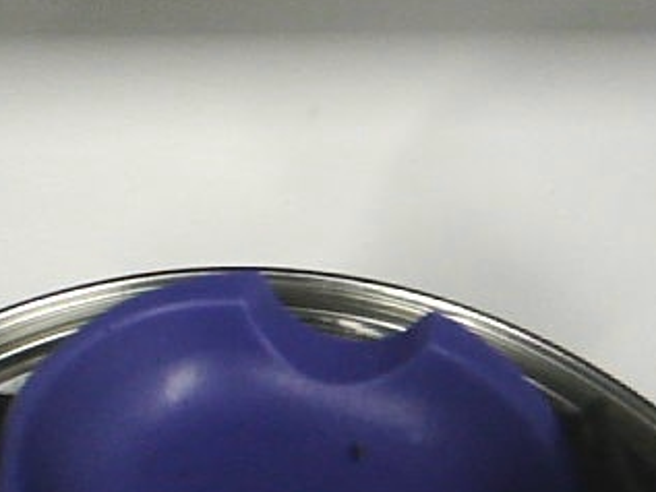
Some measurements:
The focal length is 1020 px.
What is the Euclidean distance between the spot at pixel (172, 48) and the spot at pixel (32, 151)? Give it in cm. Tell me briefly. Answer: About 6.5 cm, straight-line.
Estimate the camera's range to the spot at pixel (623, 414). Give it in cm. Answer in a sentence. Answer: That's 18.3 cm.
So how far away from us is the spot at pixel (479, 143) in this picture? Give it in cm. Answer in a sentence. Answer: It's roughly 40.5 cm from the lens.
distance from camera to the spot at pixel (172, 48)? Give it in cm. Tell me briefly. Answer: 36.2 cm, roughly.
how far apart the spot at pixel (234, 218) and the spot at pixel (17, 38)
Give it in cm. Tell me briefly. Answer: Somewhere around 10.7 cm.
How far back from the lens is the spot at pixel (17, 38)? Give it in cm. Tell me briefly. Answer: Maybe 34.9 cm.
From the camera, how far is the spot at pixel (518, 180)? Give it in cm. Tell me briefly. Answer: Somewhere near 41.7 cm.
What's the z-distance of the spot at pixel (234, 218) from the camera? Give it in cm. Tell me briefly. Answer: Roughly 40.0 cm from the viewpoint.
